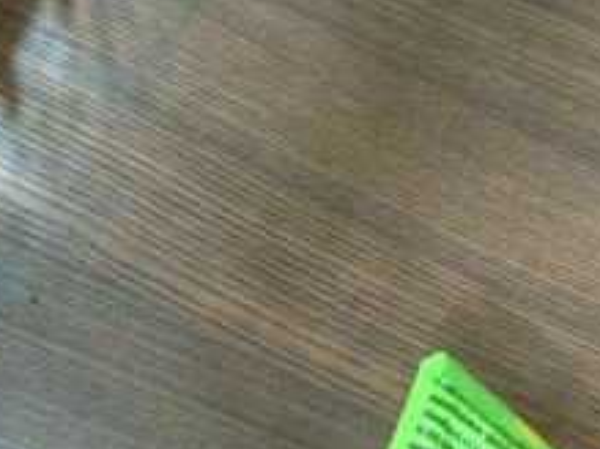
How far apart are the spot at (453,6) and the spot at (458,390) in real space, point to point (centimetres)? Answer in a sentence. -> Going straight from the spot at (453,6) to the spot at (458,390) covers 12.4 cm.
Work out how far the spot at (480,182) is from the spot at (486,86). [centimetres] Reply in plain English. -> Straight-line distance, the spot at (480,182) to the spot at (486,86): 3.2 cm.
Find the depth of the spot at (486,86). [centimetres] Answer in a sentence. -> The camera is separated from the spot at (486,86) by 29.2 cm.
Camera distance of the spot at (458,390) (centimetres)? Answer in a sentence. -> The distance between the lens and the spot at (458,390) is 25.9 cm.
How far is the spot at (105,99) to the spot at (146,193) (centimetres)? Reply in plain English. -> Straight-line distance, the spot at (105,99) to the spot at (146,193): 3.2 cm.
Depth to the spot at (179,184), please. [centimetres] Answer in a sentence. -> From the lens, the spot at (179,184) is about 28.1 cm away.
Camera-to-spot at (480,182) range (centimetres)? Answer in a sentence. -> The z-distance from the camera to the spot at (480,182) is 29.0 cm.
